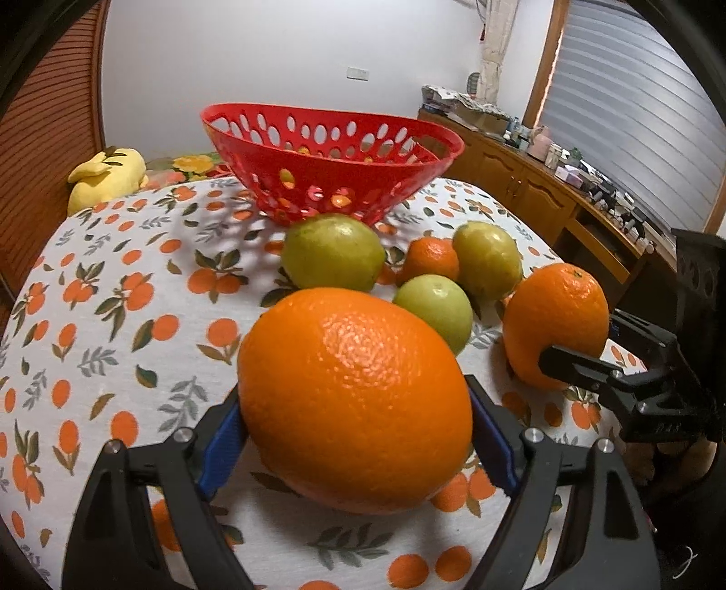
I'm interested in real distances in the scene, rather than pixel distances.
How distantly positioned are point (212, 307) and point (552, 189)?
155.2cm

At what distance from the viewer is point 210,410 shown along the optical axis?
0.084 meters

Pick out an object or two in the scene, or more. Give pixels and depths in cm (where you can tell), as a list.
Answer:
- red perforated basket [364,181]: 16.9 cm
- yellow plush toy [107,174]
- cluttered wooden cabinet [545,191]: 114.9 cm
- orange-print tablecloth [112,272]
- small tangerine [431,261]: 18.6 cm

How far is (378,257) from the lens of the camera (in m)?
0.169

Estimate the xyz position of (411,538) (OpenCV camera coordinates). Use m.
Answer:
(0.025, 0.115, 0.097)

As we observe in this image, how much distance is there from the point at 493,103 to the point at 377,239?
7.532ft

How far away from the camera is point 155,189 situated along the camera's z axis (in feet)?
0.879

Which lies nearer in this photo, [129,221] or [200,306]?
[200,306]

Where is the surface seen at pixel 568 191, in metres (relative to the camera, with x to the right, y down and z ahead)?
(1.026, -0.545, 1.015)

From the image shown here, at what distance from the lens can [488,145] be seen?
141.1 centimetres

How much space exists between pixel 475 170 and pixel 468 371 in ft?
5.925

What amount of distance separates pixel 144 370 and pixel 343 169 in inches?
6.79

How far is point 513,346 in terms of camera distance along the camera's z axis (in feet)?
0.522

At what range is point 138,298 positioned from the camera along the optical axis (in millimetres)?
159

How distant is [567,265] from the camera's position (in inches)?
5.66

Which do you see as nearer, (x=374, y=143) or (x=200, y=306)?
(x=200, y=306)

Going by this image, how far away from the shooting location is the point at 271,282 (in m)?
0.197

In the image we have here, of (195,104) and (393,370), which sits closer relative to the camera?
(393,370)
